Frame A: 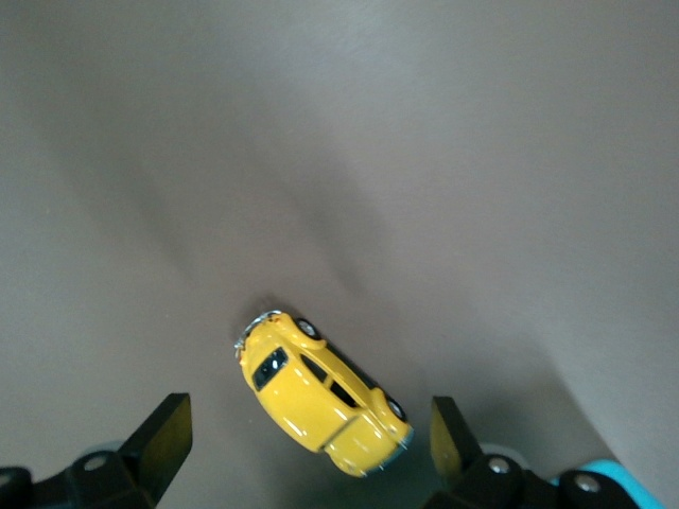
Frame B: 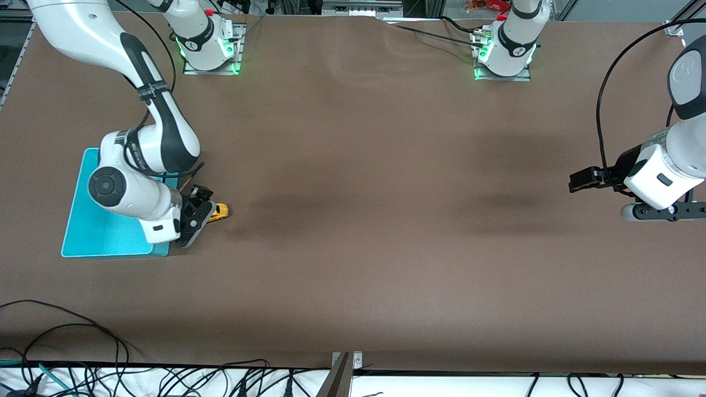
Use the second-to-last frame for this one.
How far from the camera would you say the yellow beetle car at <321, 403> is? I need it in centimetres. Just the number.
21.9
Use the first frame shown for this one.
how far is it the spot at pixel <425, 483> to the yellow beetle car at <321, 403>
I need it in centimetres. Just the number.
9.5
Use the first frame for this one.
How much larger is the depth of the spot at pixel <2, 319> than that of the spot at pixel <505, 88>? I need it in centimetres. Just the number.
6.0
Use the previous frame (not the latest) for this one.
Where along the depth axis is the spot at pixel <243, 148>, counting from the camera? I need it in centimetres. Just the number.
23.6
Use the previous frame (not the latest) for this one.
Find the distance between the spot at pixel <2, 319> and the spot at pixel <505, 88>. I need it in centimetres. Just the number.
34.6
